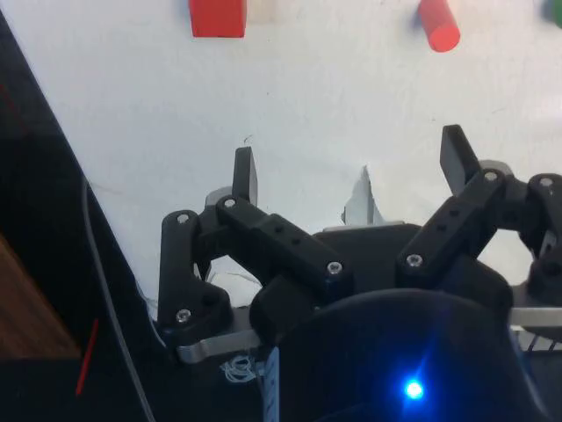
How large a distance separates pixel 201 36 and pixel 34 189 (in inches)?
41.51

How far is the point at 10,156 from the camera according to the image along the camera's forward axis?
1354mm

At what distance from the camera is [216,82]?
0.606 metres

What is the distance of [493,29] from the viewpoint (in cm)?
55.3

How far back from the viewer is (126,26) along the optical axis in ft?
1.833

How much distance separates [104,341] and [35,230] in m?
0.366

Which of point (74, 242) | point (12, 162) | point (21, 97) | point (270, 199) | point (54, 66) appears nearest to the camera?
point (54, 66)

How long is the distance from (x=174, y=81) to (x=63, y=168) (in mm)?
887

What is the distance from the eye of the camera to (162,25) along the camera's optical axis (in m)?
0.557

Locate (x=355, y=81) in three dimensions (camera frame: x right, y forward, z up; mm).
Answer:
(81, 601, 156)

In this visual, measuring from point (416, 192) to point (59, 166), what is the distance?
1000mm

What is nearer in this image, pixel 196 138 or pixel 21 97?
pixel 196 138

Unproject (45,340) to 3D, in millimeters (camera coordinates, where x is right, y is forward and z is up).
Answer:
(-591, 1341, -299)

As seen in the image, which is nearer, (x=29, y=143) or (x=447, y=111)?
(x=447, y=111)

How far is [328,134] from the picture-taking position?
658 millimetres

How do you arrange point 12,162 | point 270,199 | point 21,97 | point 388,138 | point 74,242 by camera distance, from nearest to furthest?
point 388,138 → point 270,199 → point 21,97 → point 12,162 → point 74,242

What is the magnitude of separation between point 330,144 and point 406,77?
12.3cm

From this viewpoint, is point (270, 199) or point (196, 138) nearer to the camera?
point (196, 138)

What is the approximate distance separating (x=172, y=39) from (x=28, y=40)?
15.5 centimetres

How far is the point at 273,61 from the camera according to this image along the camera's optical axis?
1.919 feet

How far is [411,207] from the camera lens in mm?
738

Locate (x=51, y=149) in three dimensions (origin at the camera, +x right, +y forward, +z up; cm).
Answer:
(-58.1, 135.3, 18.0)

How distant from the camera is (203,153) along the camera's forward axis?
68.5cm
